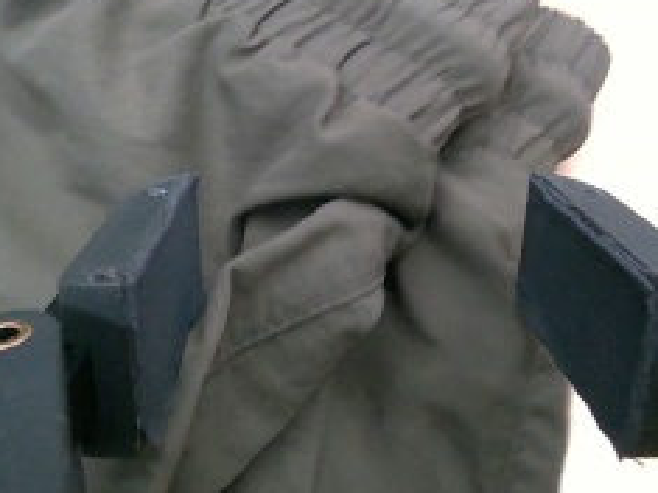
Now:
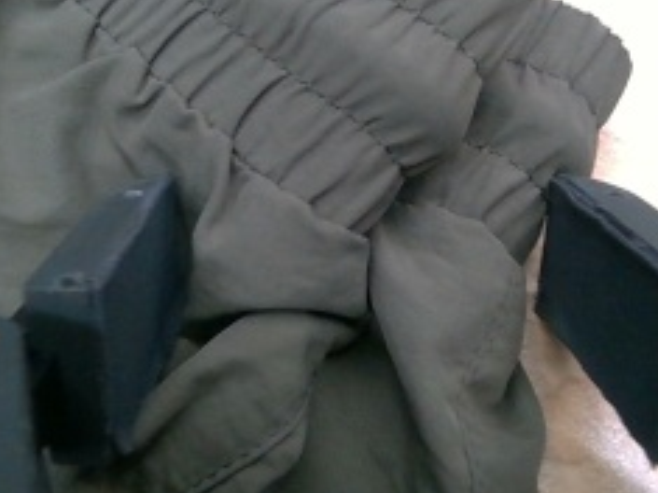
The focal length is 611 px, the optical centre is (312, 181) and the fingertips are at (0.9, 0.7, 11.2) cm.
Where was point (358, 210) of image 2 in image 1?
[436, 132]
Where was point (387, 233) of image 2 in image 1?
[443, 166]
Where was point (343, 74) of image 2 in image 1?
[421, 38]
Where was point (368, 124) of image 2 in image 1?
[442, 73]
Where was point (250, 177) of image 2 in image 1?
[354, 101]
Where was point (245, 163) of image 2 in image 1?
[347, 92]
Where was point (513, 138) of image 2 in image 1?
[531, 104]
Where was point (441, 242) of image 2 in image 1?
[487, 172]
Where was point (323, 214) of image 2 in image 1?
[413, 130]
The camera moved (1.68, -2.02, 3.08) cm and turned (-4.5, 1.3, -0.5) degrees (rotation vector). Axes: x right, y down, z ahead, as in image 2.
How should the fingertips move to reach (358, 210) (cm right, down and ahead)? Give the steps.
In image 1: (436, 132)
Lens distortion: small
With the camera's turn undone = (436, 132) rotated by (4.5, -1.3, 0.5) degrees = (423, 85)
Parallax in y = 85 − 210 = -125 px
Pixels from centre = 85 − 181 = -96 px
Depth = (focal length × move down − pixels from centre × move ahead) ÷ parallax = (611 × (-2.02) − (-96) × 3.08) ÷ (-125) = (-1234.22 − (-295.68)) ÷ (-125) = -938.54 ÷ (-125) = 7.5 cm
Right of the camera = (x − centre x) × depth ÷ focal length = (358 − 312) × 7.5 ÷ 611 = 0.6 cm
Down from the camera = (y − centre y) × depth ÷ focal length = (210 − 181) × 7.5 ÷ 611 = 0.4 cm
Offset = (right, down, depth) − fingertips = (0.6, 0.4, 7.5) − (0.9, 0.7, 11.2) = (-0.3, -0.3, -3.7) cm
Between the fingers? maybe
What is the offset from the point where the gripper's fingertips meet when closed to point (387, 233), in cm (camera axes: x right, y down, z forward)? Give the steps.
In image 1: (443, 166)
Lens distortion: small
With the camera's turn undone = (443, 166) rotated by (4.5, -1.3, 0.5) degrees = (430, 119)
Parallax in y = 119 − 233 = -114 px
Pixels from centre = 119 − 181 = -62 px
Depth = (focal length × move down − pixels from centre × move ahead) ÷ parallax = (611 × (-2.02) − (-62) × 3.08) ÷ (-114) = (-1234.22 − (-190.96)) ÷ (-114) = -1043.26 ÷ (-114) = 9.2 cm
Right of the camera = (x − centre x) × depth ÷ focal length = (387 − 312) × 9.2 ÷ 611 = 1.1 cm
Down from the camera = (y − centre y) × depth ÷ focal length = (233 − 181) × 9.2 ÷ 611 = 0.8 cm
Offset = (right, down, depth) − fingertips = (1.1, 0.8, 9.2) − (0.9, 0.7, 11.2) = (0.2, 0.1, -2.0) cm
Between the fingers? yes
